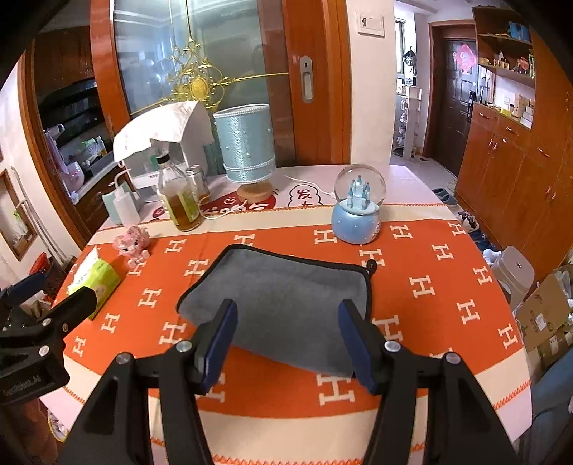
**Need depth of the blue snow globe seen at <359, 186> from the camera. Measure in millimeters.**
Close to 373 mm.

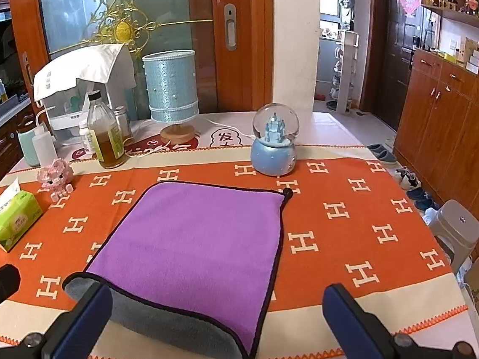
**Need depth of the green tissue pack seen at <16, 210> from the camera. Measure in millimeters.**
Close to 426 mm.

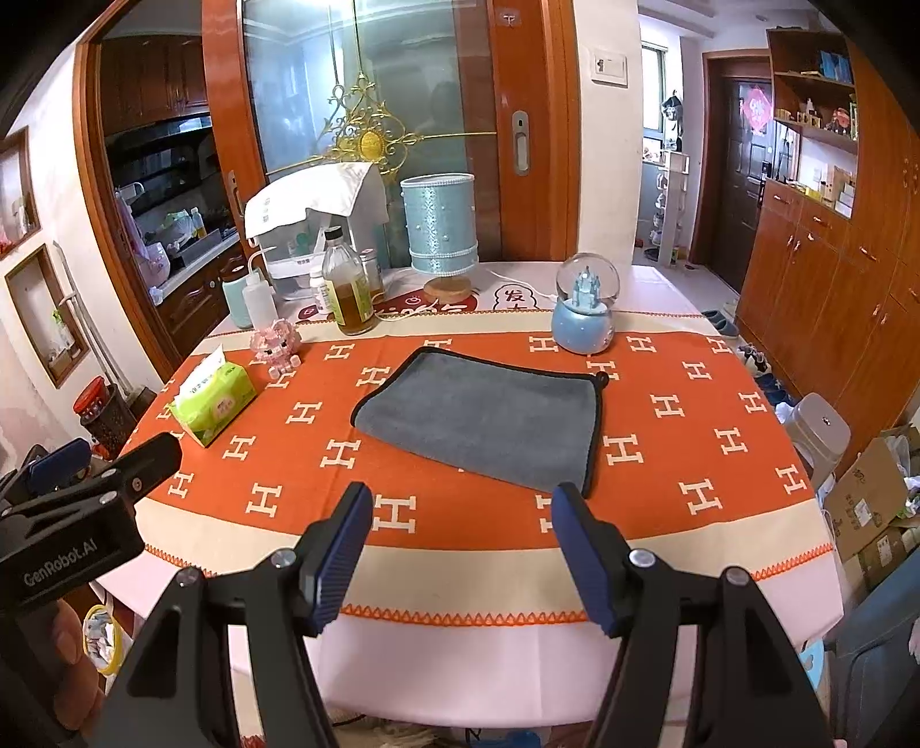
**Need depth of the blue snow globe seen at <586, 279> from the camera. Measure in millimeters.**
Close to 477 mm.

